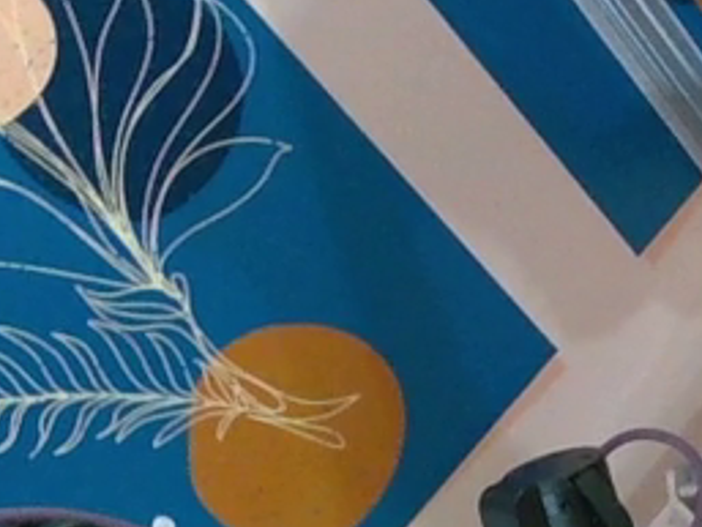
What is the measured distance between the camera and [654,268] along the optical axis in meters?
0.87

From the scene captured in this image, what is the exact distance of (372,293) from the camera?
79.5 cm

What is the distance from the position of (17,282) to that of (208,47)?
0.654 feet

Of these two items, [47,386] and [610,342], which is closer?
[47,386]

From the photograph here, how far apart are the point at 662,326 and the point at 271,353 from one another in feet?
1.09

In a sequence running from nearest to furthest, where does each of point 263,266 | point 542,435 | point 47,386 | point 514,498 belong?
point 514,498 → point 47,386 → point 263,266 → point 542,435

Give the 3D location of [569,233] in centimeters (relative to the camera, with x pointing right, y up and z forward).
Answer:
(17.5, 2.4, 84.9)

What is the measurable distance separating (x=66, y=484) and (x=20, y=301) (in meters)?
0.12

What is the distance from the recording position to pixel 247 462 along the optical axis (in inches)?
29.90

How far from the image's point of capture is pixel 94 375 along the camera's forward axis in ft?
2.40

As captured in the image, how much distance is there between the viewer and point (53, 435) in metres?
0.72

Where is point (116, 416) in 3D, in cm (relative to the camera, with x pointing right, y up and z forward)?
(-15.1, -10.2, 73.4)

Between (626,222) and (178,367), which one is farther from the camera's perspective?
(626,222)

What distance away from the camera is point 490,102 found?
0.83 m

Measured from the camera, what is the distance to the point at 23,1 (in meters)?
0.73

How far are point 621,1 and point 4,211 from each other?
479 millimetres

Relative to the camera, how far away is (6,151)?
72.2 centimetres

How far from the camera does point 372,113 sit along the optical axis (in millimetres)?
800

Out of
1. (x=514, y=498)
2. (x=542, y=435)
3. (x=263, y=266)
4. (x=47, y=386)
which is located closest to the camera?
(x=514, y=498)

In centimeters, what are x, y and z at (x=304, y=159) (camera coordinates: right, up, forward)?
(-3.0, 7.2, 78.3)

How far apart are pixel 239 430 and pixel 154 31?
272mm

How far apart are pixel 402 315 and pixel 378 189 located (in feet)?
0.31

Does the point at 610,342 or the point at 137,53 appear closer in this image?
the point at 137,53
